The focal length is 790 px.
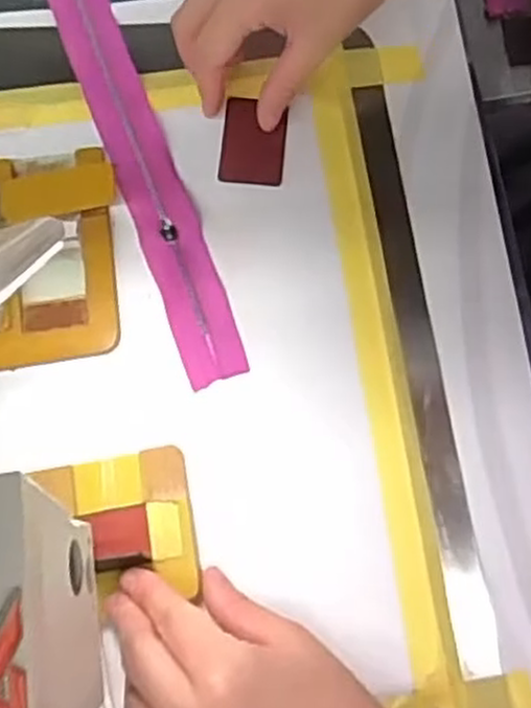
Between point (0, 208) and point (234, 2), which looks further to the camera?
point (0, 208)

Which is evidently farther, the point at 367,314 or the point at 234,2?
the point at 367,314

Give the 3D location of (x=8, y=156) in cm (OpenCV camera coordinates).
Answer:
(-14.2, -11.0, 43.5)

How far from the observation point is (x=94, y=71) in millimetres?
438

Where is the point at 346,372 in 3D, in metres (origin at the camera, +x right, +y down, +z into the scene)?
(0.042, 0.009, 0.409)

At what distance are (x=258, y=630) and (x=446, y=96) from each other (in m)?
0.295

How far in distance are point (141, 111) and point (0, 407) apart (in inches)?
6.88

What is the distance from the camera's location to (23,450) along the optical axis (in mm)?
408

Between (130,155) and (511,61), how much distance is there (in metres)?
0.460

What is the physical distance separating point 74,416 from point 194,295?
85mm

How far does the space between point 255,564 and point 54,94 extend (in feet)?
0.902

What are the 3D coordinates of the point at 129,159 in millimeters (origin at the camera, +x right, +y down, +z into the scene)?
(-75, -108, 429)

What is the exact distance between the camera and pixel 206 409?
408 millimetres

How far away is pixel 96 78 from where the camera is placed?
1.433 ft

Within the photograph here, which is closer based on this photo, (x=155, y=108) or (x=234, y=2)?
(x=234, y=2)

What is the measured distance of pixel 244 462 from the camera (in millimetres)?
404

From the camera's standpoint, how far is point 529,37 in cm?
71.6

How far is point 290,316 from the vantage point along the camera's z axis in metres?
0.411

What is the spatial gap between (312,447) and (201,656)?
0.115m

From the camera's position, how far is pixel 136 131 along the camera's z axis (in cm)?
43.1

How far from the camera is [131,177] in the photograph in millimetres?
427
